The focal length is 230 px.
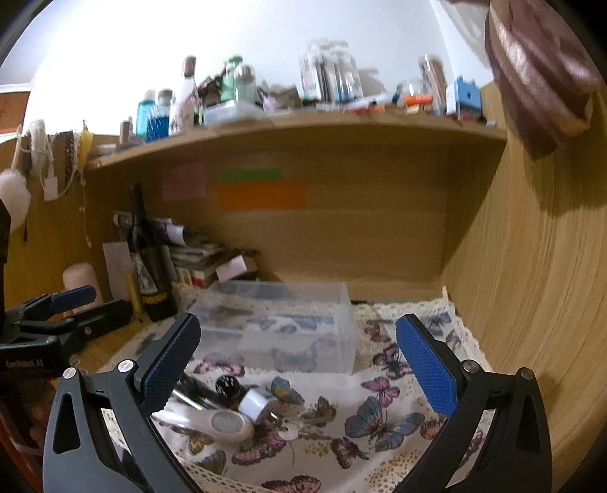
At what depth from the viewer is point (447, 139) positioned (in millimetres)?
273

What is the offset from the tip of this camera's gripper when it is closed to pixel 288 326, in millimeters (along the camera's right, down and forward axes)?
(-19, 103, 293)

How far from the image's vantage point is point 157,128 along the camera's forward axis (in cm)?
31.0

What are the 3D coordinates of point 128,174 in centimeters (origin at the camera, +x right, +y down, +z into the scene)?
(-45.2, -20.6, 48.1)

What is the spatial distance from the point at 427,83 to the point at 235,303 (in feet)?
1.817

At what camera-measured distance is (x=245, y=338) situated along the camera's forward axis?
0.293m

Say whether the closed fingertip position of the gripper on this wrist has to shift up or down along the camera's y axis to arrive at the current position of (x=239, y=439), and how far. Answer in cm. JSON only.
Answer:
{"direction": "down", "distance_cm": 15.8}

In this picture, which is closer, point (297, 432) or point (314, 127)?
point (297, 432)

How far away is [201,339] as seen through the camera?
30.3 centimetres

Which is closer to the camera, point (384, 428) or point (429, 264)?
point (384, 428)

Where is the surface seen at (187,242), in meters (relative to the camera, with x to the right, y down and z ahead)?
(-0.246, -0.020, 0.486)

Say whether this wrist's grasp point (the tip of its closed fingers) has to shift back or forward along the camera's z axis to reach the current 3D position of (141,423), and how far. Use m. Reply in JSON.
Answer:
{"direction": "back", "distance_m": 0.091}

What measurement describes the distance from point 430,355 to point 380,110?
0.256 m

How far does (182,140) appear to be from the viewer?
274mm

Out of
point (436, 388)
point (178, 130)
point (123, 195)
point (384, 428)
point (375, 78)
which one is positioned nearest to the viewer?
point (436, 388)

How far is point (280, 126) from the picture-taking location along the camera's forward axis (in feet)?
0.820

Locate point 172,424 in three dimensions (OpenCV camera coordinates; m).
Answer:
(-0.153, 0.212, 0.197)

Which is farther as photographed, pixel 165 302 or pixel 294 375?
pixel 165 302

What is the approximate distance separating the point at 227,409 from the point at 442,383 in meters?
0.259

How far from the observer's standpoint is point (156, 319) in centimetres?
42.0

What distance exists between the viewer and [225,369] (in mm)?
307

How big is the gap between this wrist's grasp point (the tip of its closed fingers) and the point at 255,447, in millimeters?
193

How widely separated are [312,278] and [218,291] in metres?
0.212

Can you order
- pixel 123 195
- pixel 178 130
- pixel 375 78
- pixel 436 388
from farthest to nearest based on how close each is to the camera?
1. pixel 123 195
2. pixel 375 78
3. pixel 178 130
4. pixel 436 388

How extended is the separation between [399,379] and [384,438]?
0.104 m

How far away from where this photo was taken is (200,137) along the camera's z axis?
0.269 metres

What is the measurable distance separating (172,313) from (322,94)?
21.38 inches
